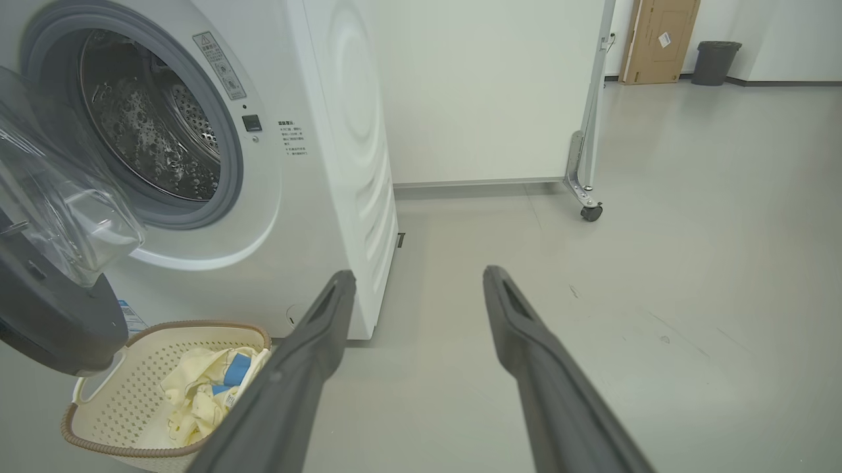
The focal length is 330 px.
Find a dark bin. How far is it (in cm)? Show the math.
Position in the image: (717, 62)
Edges: (697, 59), (730, 66)
Size in pixels = sqrt((730 - 697)^2 + (66 - 59)^2) = 34 px
True size: about 24.0 cm
Depth = focal length * true size / size in pixels = 330 * 24.0 / 34 = 232.9 cm
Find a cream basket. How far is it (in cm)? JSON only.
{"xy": [98, 394], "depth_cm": 51.0}
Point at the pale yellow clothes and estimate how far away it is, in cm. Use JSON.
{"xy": [197, 387], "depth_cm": 51.2}
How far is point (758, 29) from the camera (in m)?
2.275
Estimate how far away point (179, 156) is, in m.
0.632
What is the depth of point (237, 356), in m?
0.547
